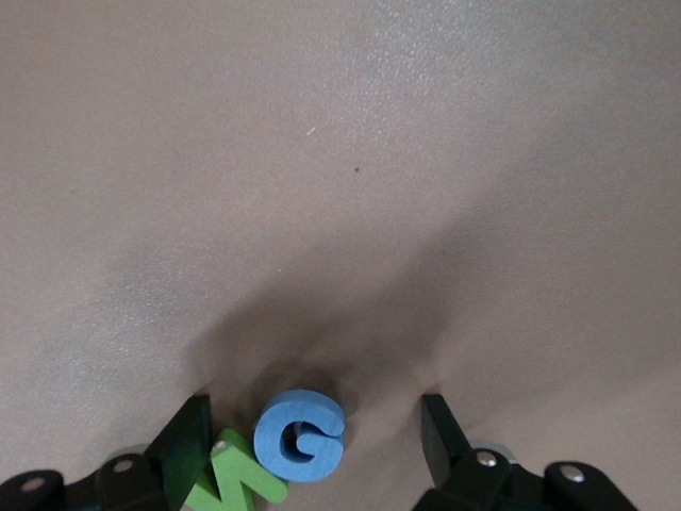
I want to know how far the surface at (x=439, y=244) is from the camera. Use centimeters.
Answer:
Estimated at 13.7 centimeters.
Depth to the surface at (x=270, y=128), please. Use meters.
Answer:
The camera is 0.132 meters from the surface at (x=270, y=128).
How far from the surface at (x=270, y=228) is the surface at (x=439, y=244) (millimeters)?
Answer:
~56 millimeters
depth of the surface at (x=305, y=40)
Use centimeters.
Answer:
12.7 centimeters from the camera.
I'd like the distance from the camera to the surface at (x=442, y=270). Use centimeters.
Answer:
Its depth is about 13.9 centimeters.
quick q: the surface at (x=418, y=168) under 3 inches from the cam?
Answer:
No
